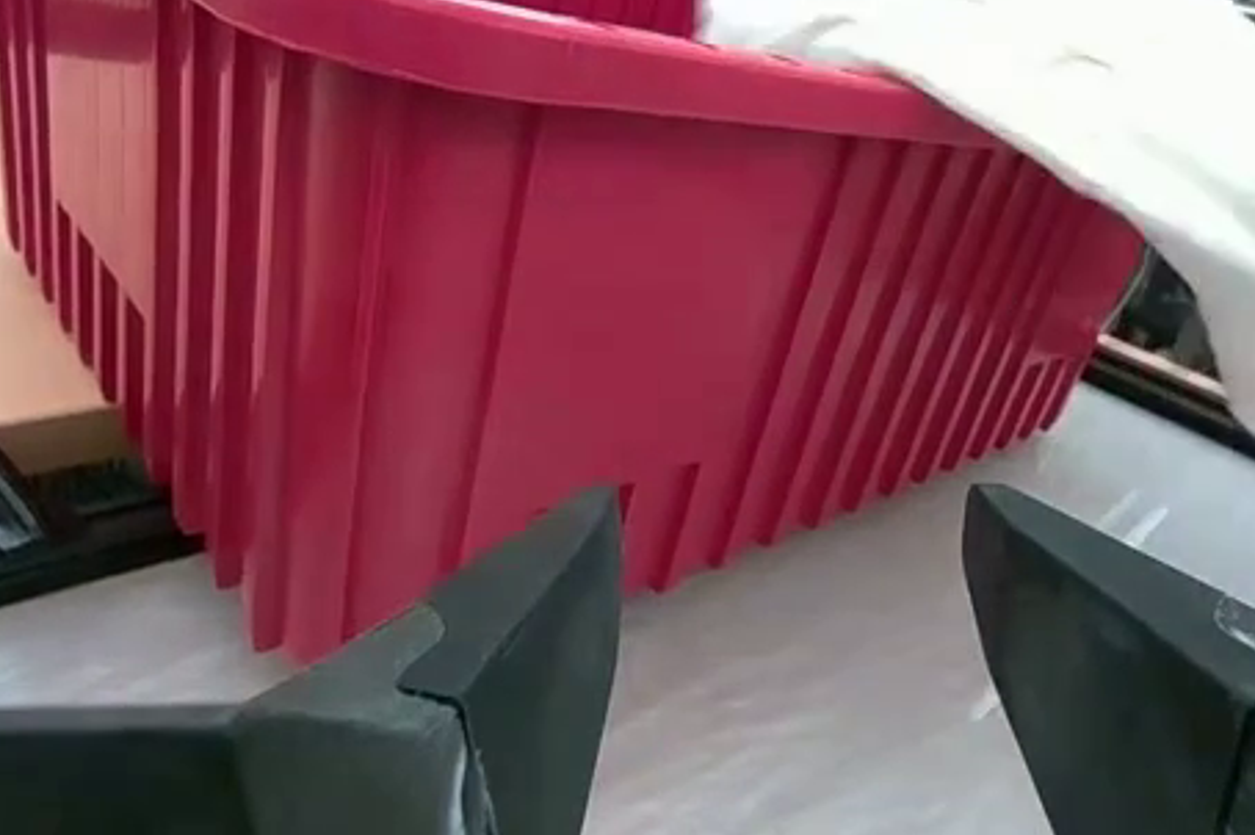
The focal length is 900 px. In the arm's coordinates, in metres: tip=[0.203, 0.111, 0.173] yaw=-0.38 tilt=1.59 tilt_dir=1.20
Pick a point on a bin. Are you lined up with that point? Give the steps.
Bin: pixel (510, 228)
Where the gripper would land if it went straight down: below the picture
Offset right in the picture ≈ -0.060 m
Offset up in the picture ≈ 0.107 m
Picture right, in the arm's axes = (cos(yaw), sin(yaw)) = (cos(-0.38), sin(-0.38)) = (0.929, -0.371)
Picture up, in the arm's axes = (-sin(yaw), cos(yaw)) = (0.371, 0.929)
Move = offset right × picture right + offset up × picture up = -0.060 × (0.929, -0.371) + 0.107 × (0.371, 0.929) = (-0.016, 0.122) m
New position = tip + move = (0.203, 0.111) + (-0.016, 0.122) = (0.187, 0.233) m
Length of the move = √((-0.016)² + 0.122²) = 0.123 m
Lined up (within 0.02 m)? 0.123 ≥ 0.02, so no
